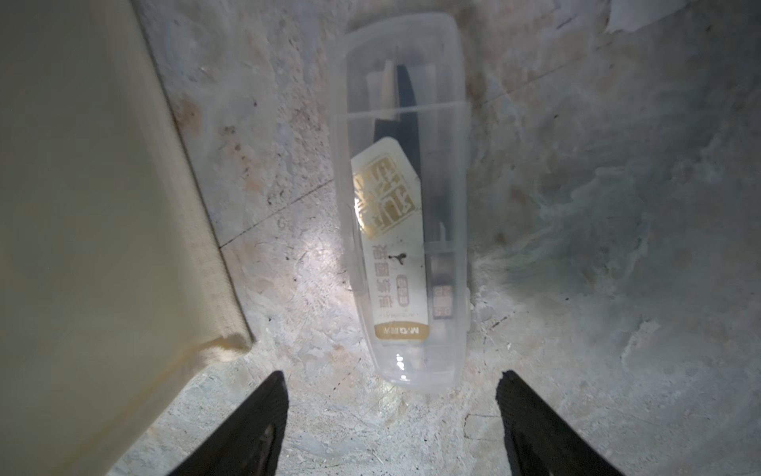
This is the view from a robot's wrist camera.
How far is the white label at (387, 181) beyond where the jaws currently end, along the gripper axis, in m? 0.027
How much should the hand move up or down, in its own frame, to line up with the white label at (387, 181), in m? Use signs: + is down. -0.063
